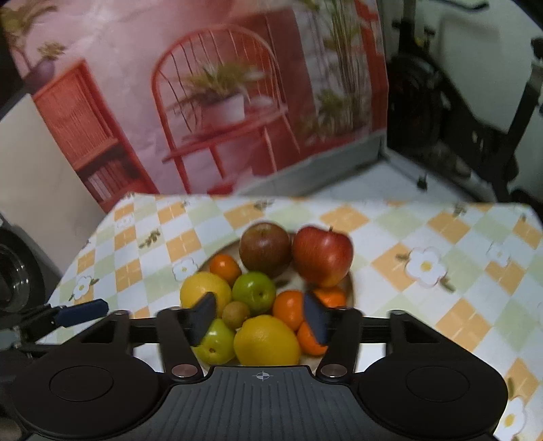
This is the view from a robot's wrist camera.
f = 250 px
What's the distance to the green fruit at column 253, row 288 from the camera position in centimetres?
24.9 centimeters.
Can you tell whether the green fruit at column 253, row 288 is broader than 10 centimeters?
No.
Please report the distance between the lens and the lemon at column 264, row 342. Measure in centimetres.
20.0 centimeters.
